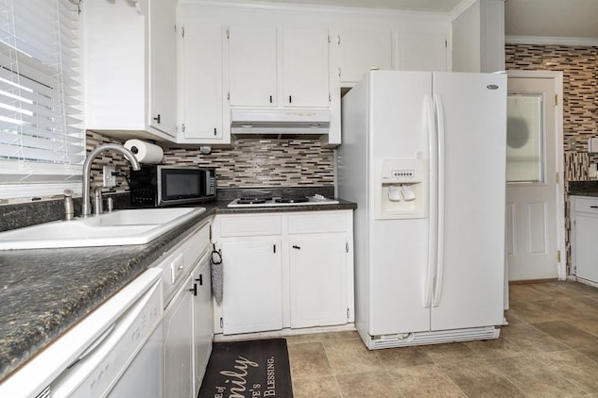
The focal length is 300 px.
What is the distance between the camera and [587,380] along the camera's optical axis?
1581 mm

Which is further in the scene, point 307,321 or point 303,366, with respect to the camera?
point 307,321

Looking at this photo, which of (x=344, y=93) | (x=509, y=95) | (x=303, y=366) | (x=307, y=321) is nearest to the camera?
(x=303, y=366)

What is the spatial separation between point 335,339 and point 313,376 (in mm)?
420

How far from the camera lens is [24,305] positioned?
18.2 inches

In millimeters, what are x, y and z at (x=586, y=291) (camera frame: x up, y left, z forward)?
(-880, -2717, 2821)

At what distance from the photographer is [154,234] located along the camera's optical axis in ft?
3.08

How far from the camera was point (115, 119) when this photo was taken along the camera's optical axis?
5.43 ft

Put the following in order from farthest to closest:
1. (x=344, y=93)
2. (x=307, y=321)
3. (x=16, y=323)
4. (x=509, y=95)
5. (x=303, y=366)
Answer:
(x=509, y=95) > (x=344, y=93) > (x=307, y=321) > (x=303, y=366) > (x=16, y=323)

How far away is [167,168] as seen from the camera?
1923mm

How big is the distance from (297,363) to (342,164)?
1.47 m

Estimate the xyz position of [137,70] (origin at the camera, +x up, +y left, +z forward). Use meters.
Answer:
(0.72, 0.90, 1.65)

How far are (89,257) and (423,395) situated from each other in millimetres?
1611

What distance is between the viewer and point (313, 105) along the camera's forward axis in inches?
92.3

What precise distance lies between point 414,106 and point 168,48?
1662 mm

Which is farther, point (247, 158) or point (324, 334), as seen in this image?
point (247, 158)

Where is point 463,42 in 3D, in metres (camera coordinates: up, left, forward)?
(1.24, -1.30, 2.36)

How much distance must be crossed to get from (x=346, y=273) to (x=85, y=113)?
1.86m

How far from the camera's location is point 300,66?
2323mm

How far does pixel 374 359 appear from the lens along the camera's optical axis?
1805 mm

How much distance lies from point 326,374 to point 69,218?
1.51 meters

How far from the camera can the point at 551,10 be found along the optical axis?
2.59m
